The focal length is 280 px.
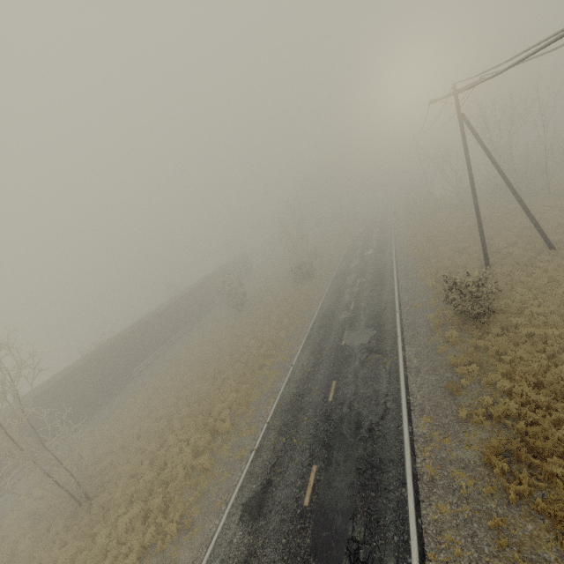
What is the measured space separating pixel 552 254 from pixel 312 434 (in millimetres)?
18838

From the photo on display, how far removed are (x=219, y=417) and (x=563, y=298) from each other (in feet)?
65.5

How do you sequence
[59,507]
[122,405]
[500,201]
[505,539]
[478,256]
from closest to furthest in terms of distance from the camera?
1. [505,539]
2. [59,507]
3. [478,256]
4. [122,405]
5. [500,201]

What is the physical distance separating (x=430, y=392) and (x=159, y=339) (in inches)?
1194

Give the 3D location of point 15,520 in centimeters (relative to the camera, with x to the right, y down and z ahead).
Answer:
(-1679, 1502, 1777)

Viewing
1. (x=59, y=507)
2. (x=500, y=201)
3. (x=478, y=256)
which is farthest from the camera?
(x=500, y=201)

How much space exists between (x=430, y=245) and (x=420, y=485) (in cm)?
2474

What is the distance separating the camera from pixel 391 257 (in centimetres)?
3122

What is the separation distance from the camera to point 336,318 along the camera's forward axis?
2322 cm

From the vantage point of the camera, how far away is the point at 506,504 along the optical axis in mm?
8078

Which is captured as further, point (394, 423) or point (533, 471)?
point (394, 423)

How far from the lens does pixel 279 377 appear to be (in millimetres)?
19359

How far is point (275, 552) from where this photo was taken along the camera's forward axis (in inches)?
367

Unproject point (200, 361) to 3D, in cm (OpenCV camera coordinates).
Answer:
(-797, 780, 2756)

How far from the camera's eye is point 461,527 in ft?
26.4

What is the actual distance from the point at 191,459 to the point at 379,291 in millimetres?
18453

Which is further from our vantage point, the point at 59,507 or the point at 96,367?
the point at 96,367

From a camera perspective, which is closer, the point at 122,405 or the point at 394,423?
the point at 394,423

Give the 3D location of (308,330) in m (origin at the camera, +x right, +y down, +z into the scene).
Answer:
(2.27, 4.05, 23.80)

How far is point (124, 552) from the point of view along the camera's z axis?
1234 cm

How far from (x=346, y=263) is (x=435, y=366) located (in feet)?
78.1

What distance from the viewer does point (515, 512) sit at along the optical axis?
784cm
